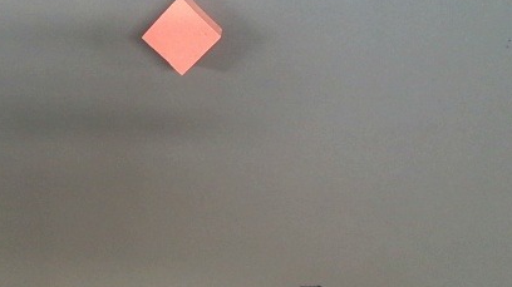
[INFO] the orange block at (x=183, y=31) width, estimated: 6 centimetres.
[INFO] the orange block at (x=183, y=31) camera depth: 51 centimetres.
